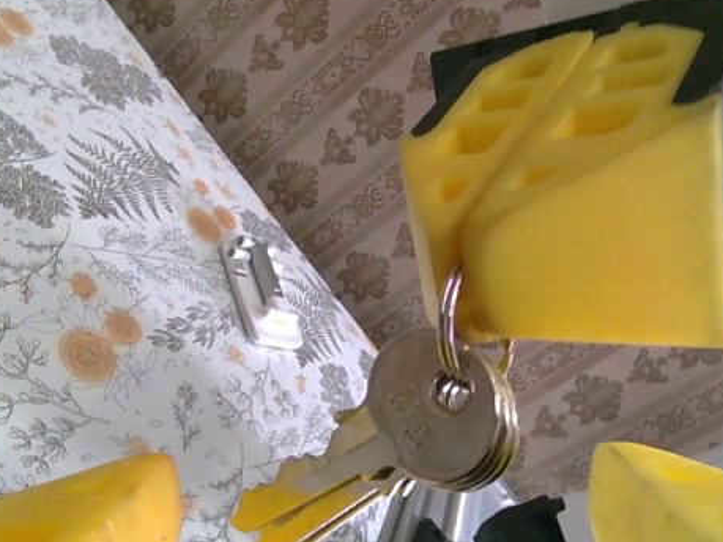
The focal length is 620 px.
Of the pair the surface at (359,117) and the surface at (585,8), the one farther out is the surface at (359,117).
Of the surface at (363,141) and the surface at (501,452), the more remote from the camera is the surface at (363,141).
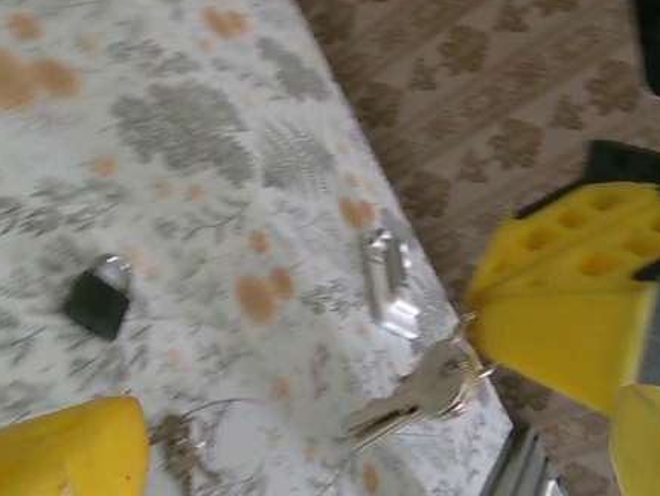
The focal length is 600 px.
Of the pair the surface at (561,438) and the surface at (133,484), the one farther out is the surface at (561,438).
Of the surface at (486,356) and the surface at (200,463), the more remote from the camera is the surface at (200,463).
